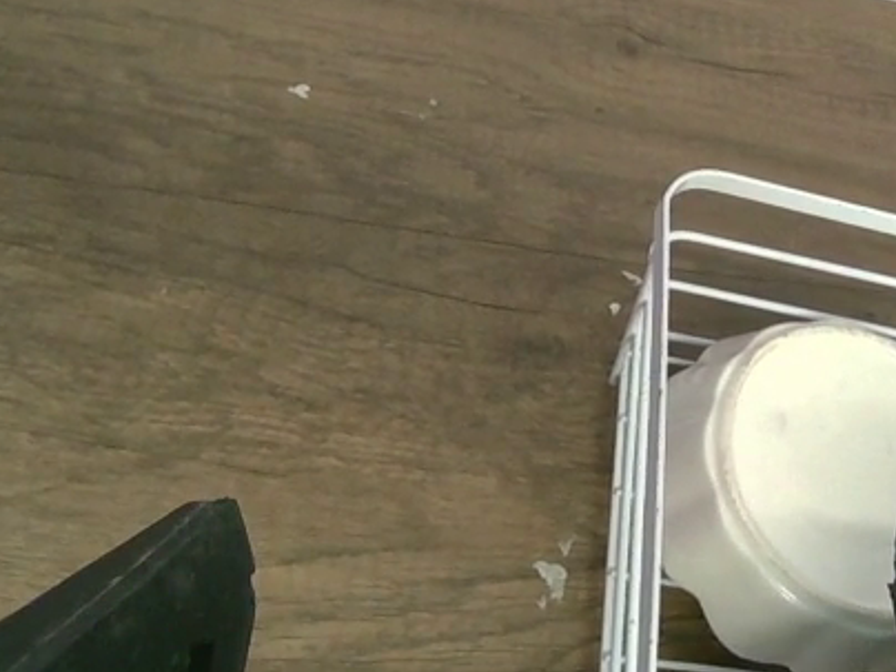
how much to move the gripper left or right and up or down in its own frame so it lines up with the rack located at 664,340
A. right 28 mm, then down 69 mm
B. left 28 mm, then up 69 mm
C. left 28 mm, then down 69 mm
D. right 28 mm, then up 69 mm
A. right 28 mm, then down 69 mm
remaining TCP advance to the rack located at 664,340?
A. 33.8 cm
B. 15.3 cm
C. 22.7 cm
B. 15.3 cm
